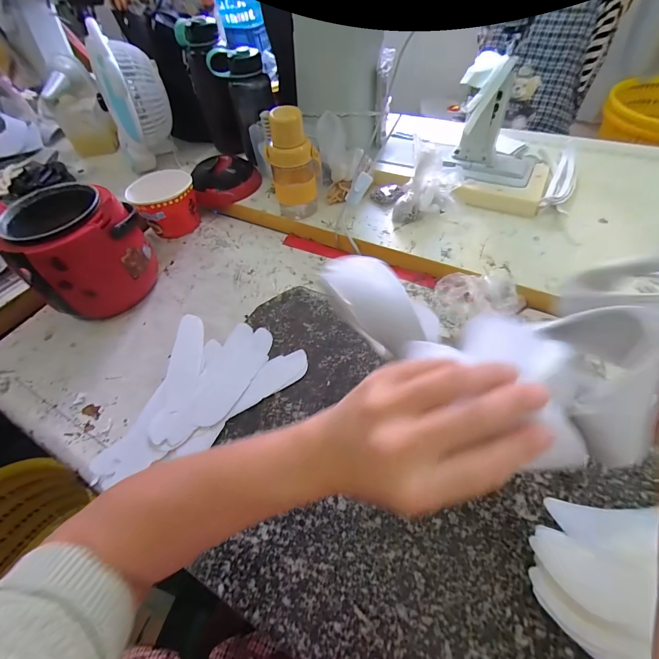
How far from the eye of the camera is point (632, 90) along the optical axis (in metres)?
1.483

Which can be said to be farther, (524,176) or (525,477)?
(524,176)

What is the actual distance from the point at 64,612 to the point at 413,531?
28.6 centimetres

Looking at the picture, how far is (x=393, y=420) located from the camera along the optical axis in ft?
0.515

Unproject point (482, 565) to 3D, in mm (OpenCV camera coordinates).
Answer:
(146, 226, 322)

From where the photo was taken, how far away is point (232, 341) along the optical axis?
1.659ft

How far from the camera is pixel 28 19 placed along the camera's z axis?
123.9 cm

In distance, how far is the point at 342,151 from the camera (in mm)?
665

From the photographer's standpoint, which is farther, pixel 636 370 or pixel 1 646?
pixel 636 370

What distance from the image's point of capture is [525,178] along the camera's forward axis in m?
0.672

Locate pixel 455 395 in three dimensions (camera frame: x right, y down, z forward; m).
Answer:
(0.059, 0.031, 0.159)

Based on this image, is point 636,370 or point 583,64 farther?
point 583,64

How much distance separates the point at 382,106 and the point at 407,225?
0.338 meters

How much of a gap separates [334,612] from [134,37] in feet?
4.209

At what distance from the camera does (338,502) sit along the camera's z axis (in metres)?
0.366

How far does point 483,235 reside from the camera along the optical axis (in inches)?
24.06

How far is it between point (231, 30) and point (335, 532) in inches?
105.34

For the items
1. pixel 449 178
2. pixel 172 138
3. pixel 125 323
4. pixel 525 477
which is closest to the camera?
pixel 525 477

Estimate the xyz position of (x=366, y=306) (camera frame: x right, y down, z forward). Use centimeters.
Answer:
(3.2, -2.0, 28.7)

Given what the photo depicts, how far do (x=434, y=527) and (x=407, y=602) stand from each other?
0.227 ft

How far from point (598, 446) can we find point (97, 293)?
2.155 feet

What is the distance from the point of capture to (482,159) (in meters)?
0.708

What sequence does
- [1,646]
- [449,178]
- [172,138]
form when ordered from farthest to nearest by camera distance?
[172,138]
[449,178]
[1,646]
